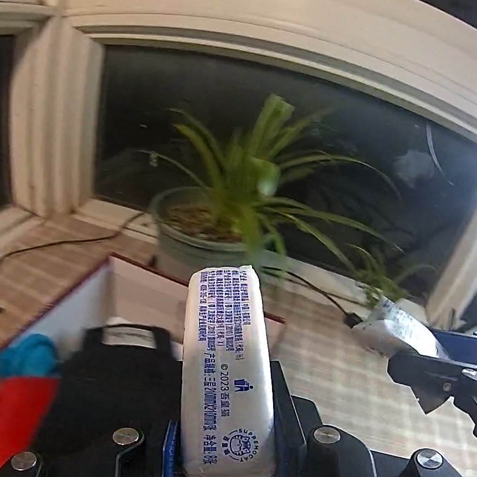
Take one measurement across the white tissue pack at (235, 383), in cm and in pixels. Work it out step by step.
Real size ~ 2.6 cm
Endpoints: (181, 385), (272, 382)
Size in the image = sqrt((272 - 181)**2 + (385 - 382)**2) = 91 px
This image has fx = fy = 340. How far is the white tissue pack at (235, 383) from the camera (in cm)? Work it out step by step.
Depth = focal length * real size / size in the image = 340 * 2.6 / 91 = 9.7 cm
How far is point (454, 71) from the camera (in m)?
0.281
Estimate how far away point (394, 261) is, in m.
0.440
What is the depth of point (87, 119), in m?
0.484
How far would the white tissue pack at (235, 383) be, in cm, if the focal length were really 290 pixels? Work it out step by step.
Depth = focal length * real size / size in the image = 290 * 2.6 / 91 = 8.3 cm
